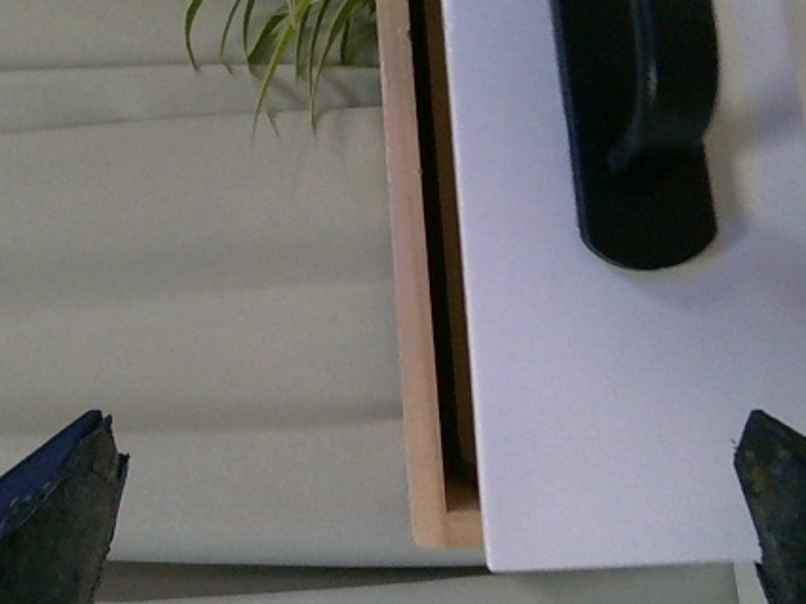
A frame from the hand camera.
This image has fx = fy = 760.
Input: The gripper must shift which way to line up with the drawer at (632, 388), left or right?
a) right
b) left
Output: a)
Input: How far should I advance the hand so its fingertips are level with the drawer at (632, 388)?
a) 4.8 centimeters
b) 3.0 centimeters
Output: a)
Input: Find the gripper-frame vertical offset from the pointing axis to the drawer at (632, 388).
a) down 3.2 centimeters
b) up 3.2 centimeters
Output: a)
